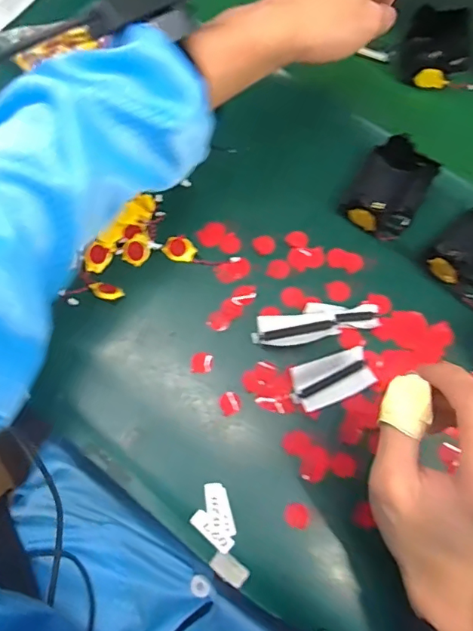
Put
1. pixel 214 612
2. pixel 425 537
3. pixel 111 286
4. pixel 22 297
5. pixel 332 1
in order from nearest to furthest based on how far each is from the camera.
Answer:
pixel 22 297 → pixel 425 537 → pixel 332 1 → pixel 111 286 → pixel 214 612

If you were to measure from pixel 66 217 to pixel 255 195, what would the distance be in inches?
8.05

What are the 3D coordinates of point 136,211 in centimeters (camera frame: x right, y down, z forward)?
(-8.3, -8.6, 38.5)

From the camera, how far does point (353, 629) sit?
33.4cm

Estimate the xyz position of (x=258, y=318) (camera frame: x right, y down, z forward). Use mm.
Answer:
(14, 1, 378)

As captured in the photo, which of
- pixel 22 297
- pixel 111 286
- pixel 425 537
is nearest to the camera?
pixel 22 297

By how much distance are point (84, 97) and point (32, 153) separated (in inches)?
1.59

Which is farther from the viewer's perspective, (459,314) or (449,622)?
(459,314)

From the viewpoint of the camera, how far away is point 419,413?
285 millimetres

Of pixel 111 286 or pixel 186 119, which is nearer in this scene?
pixel 186 119

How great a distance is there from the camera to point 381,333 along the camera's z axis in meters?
0.389

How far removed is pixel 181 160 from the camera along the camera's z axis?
301 millimetres

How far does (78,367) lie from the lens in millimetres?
351

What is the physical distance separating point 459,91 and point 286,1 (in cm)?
25.6

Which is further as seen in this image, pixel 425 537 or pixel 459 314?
pixel 459 314

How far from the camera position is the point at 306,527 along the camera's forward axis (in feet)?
1.134

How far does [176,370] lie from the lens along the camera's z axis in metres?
0.364

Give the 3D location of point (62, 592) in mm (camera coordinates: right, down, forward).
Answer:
(-162, 252, 446)

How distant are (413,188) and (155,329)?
0.232 metres

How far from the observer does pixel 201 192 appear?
0.404m

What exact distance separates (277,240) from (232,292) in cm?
6.0

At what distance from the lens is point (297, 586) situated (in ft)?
1.109

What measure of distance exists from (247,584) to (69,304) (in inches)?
9.02
